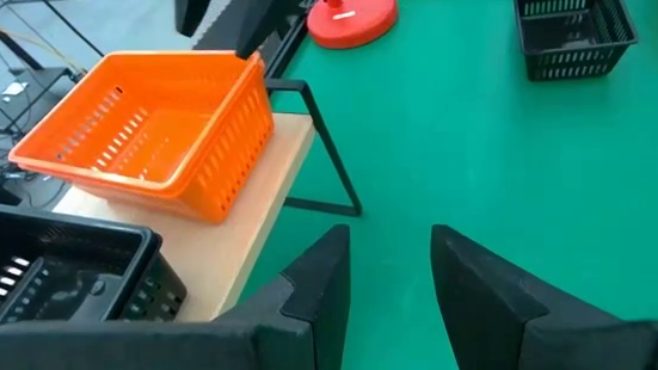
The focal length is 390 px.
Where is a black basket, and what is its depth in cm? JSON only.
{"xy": [573, 20], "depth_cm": 52.2}
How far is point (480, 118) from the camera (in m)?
0.462
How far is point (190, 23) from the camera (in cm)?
19.9
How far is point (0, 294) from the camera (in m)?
0.256
